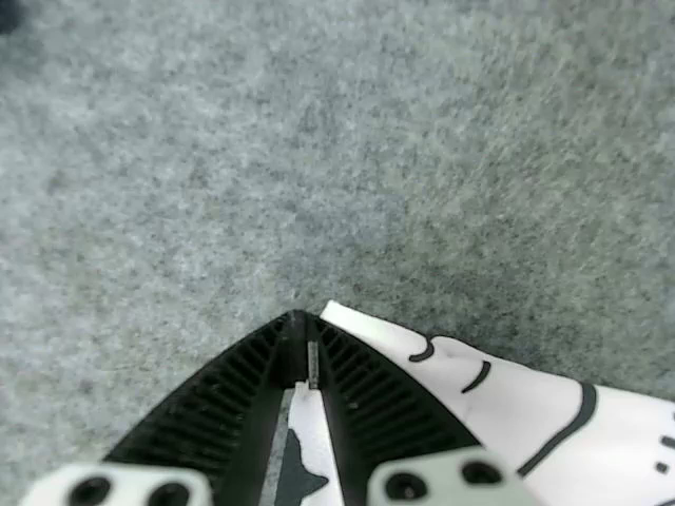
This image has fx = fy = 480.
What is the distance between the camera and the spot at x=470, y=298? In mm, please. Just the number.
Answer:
121
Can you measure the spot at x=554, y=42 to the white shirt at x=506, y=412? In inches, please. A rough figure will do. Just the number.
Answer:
4
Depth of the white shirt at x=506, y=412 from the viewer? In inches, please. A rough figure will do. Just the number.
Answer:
5
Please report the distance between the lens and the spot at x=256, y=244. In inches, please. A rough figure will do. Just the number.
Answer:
4
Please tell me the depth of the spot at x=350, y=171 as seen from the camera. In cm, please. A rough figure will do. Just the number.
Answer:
11
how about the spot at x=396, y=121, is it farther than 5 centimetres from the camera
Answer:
yes
